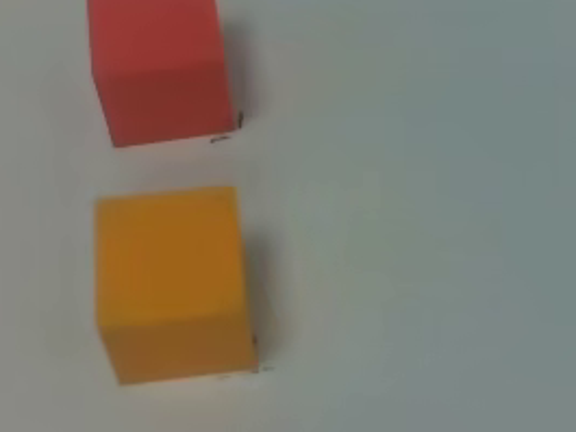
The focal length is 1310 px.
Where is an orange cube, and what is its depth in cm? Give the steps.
Pixel: (172, 281)
Endpoints: (160, 193), (181, 376)
Span in the image = √((181 - 160)² + (376 - 193)²) = 184 px
True span ≈ 5.3 cm
Depth = focal length × true span / span in the image = 1310 × 5.3 / 184 = 37.7 cm
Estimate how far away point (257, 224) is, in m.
0.41
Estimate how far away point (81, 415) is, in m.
0.37
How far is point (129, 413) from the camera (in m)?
0.37
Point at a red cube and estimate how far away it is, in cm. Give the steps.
Pixel: (153, 20)
Endpoints: (91, 63), (222, 45)
Span in the image = √((222 - 91)² + (63 - 45)²) = 132 px
True span ≈ 4.0 cm
Depth = focal length × true span / span in the image = 1310 × 4.0 / 132 = 39.7 cm
